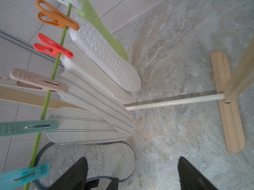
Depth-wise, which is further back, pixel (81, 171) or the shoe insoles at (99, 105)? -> Looks like the shoe insoles at (99, 105).
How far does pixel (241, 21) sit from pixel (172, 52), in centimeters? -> About 16.6 cm.
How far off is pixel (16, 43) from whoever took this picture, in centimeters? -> About 61.1 cm from the camera.
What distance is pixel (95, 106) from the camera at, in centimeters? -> That's 23.2 cm.
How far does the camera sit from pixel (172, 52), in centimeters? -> About 34.8 cm.
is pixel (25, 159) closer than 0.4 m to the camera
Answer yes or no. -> No
